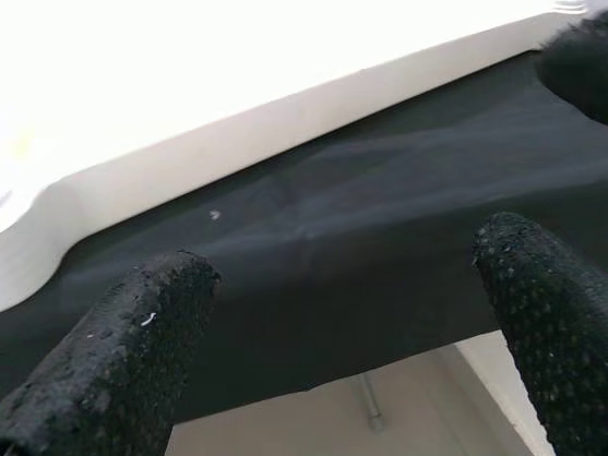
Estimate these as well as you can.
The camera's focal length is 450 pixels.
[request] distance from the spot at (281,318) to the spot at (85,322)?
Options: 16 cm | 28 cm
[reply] 16 cm
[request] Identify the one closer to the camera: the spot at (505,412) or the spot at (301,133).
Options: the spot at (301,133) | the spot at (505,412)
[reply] the spot at (301,133)
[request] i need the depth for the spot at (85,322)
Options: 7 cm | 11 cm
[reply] 7 cm
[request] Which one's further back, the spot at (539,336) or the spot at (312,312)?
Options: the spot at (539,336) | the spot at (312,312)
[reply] the spot at (312,312)
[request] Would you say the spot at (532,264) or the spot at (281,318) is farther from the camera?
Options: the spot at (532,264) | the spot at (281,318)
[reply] the spot at (281,318)
